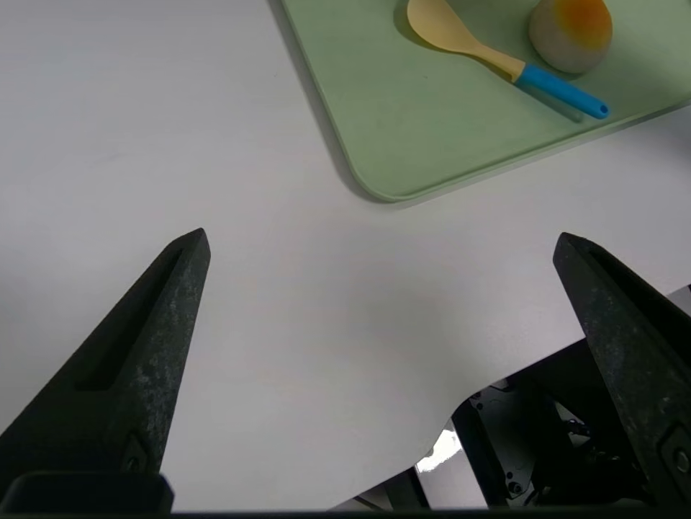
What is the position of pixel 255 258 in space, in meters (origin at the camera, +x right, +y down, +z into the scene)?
(-0.059, -0.001, 0.309)

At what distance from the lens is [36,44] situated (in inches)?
12.10

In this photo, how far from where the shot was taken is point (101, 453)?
6.2cm

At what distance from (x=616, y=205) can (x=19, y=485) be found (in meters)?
0.412

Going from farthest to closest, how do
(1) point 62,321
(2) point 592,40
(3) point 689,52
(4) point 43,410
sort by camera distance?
(3) point 689,52
(2) point 592,40
(1) point 62,321
(4) point 43,410

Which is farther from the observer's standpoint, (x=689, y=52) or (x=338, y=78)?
(x=689, y=52)

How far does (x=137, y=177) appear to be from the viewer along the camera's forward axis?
0.304 metres

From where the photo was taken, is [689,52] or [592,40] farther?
[689,52]

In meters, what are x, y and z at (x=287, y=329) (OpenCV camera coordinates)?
(-0.038, 0.046, 0.305)

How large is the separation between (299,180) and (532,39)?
0.226m

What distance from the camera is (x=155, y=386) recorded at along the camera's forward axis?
0.084m

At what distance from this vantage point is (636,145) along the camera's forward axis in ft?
1.259

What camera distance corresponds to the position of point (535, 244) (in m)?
0.350

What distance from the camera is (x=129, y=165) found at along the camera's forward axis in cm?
30.4

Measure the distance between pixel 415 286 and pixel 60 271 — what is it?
22.9cm

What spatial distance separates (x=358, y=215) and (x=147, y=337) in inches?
10.02

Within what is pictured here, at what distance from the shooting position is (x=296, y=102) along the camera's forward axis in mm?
334

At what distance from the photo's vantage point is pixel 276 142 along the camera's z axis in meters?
0.326

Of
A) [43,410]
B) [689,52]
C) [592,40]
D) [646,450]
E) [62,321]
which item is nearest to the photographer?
[43,410]

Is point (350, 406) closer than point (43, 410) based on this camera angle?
No

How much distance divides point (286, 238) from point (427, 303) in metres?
0.108

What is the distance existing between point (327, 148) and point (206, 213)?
95 millimetres

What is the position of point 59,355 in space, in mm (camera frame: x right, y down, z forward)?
(-172, 57, 277)
